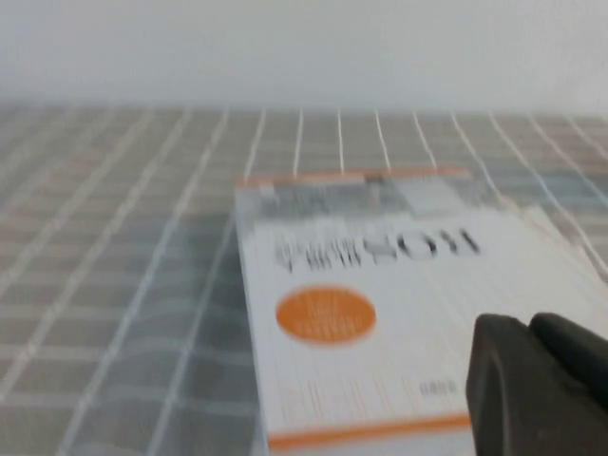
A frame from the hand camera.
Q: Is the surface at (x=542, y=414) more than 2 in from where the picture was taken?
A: Yes
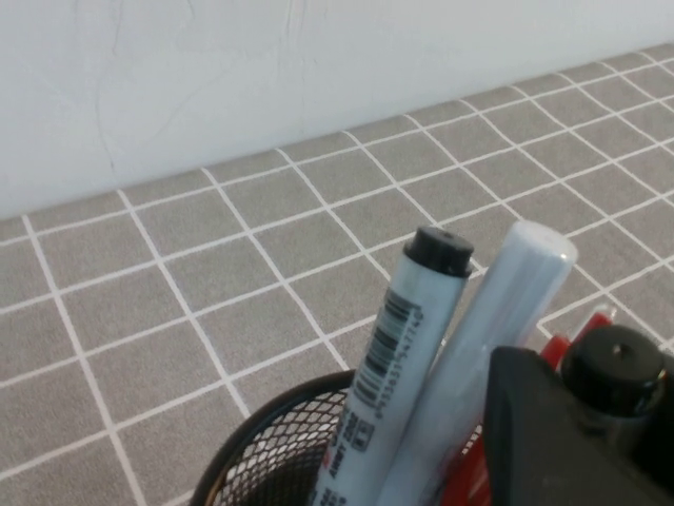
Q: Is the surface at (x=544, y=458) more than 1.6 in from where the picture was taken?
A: Yes
